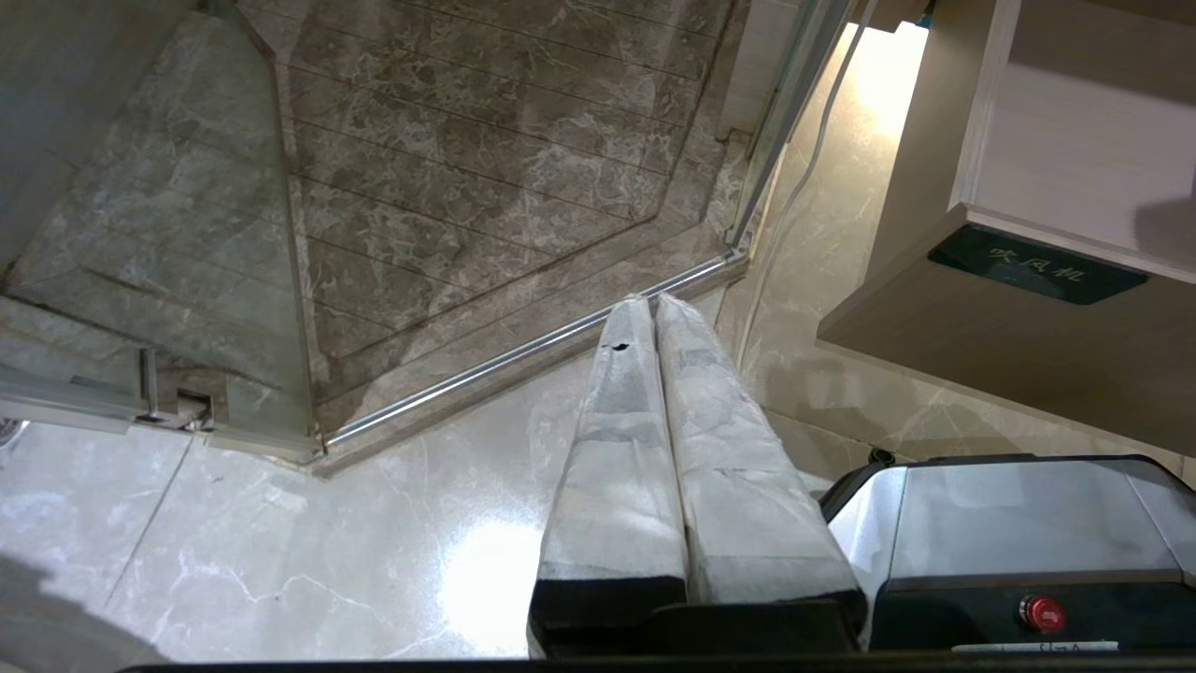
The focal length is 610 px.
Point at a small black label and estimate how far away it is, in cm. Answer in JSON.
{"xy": [1037, 276], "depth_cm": 31.6}
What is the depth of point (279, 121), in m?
0.748
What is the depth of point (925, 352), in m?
0.464
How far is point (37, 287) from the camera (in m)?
0.705
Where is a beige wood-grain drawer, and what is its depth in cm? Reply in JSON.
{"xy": [1018, 346], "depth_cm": 40.3}
